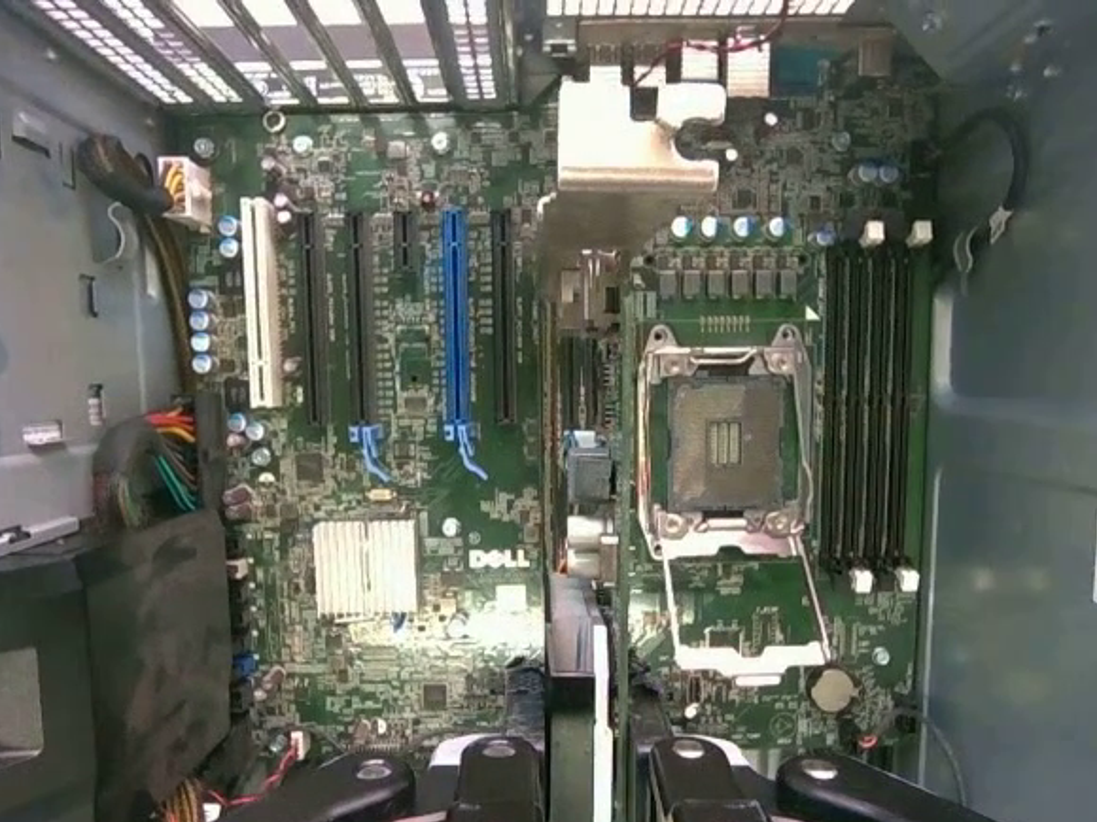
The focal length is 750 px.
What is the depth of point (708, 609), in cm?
33.7
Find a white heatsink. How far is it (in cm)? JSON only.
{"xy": [365, 558], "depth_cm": 32.6}
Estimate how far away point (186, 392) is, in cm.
31.9
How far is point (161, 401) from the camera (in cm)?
30.7
